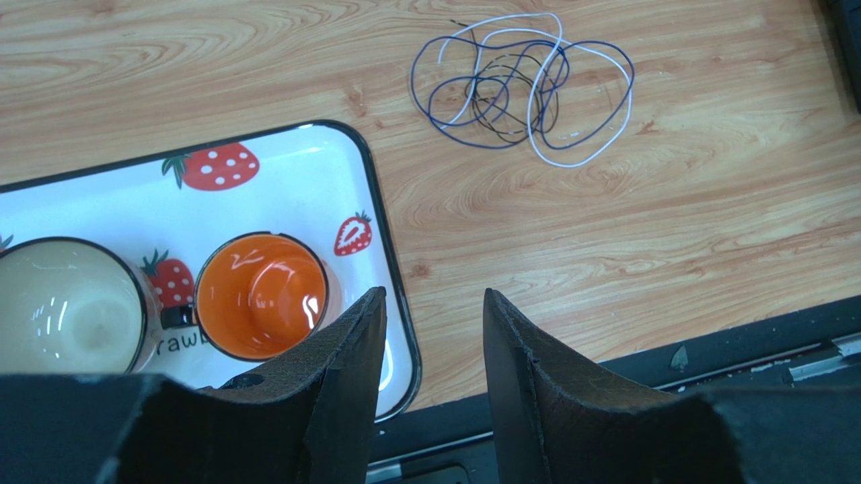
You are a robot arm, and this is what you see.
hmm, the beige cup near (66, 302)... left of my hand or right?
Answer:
left
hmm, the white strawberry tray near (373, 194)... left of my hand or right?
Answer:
left
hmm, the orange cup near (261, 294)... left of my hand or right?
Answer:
left
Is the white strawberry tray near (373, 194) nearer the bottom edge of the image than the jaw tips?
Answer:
No.
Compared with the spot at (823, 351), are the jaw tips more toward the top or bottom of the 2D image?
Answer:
Top.
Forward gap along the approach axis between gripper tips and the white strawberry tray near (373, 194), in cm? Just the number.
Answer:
20.0
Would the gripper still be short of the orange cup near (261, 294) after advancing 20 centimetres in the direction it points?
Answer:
No.
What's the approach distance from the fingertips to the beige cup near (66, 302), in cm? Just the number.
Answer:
10.1
